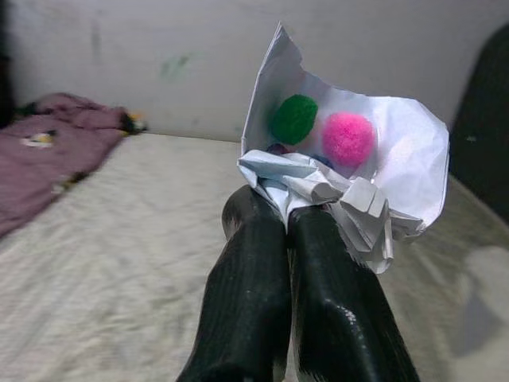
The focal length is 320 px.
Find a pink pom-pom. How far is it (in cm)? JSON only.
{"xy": [346, 137], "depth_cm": 13.4}
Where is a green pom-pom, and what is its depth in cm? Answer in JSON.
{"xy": [295, 118], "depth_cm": 12.8}
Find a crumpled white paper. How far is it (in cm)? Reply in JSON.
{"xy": [349, 171], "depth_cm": 13.3}
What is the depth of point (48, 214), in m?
0.812
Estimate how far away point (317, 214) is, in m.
0.080
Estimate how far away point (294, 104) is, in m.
0.129
